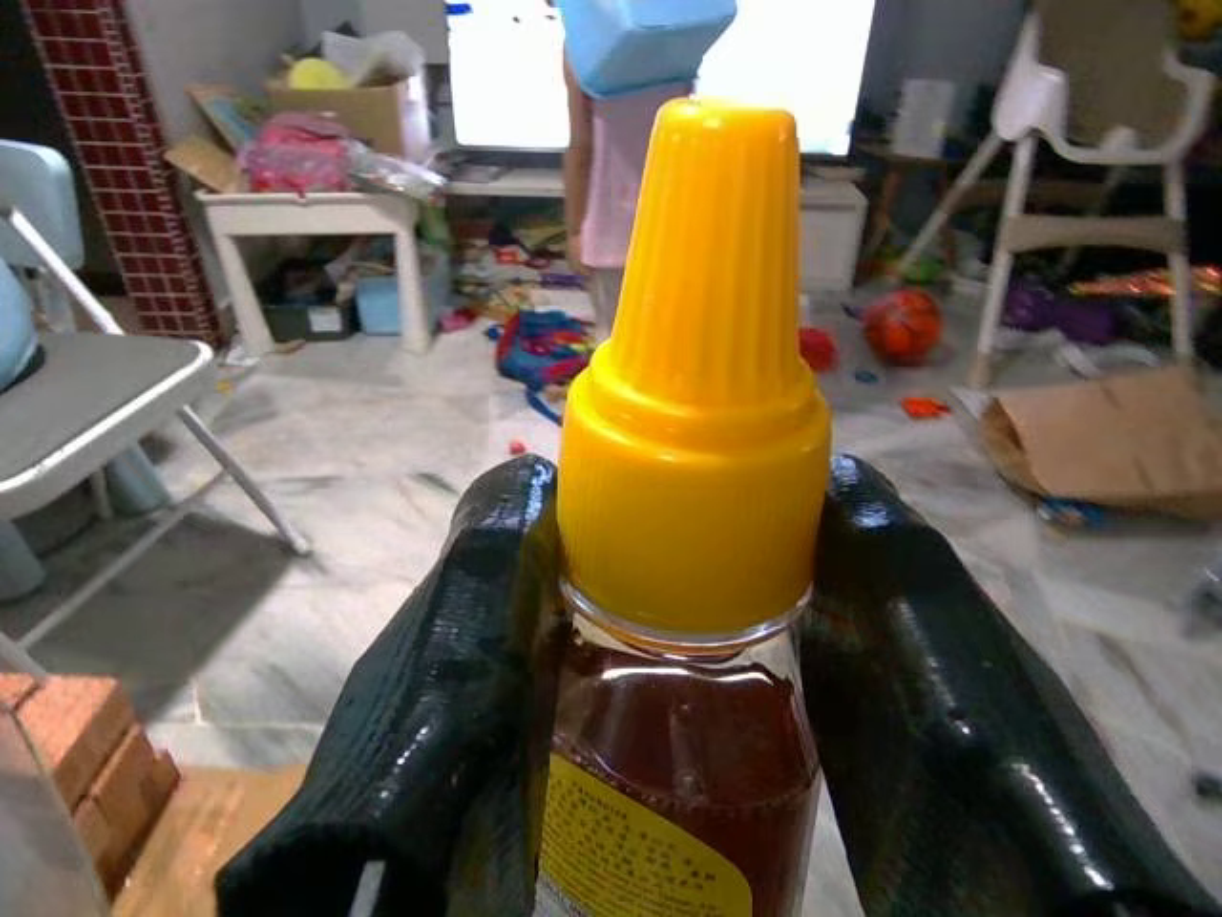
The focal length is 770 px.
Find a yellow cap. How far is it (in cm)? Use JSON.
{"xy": [697, 428], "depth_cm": 6.5}
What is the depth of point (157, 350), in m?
1.035
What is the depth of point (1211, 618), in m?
1.149
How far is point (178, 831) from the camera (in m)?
0.866
